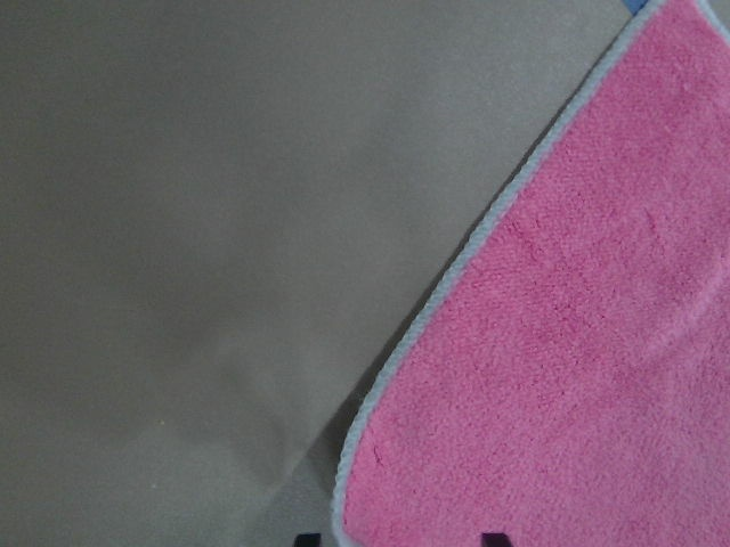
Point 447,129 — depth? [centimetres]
18.1
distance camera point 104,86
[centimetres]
14.8
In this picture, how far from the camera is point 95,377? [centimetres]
15.8
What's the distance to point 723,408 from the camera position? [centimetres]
24.0
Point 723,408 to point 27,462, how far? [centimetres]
27.6
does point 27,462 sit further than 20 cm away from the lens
nope
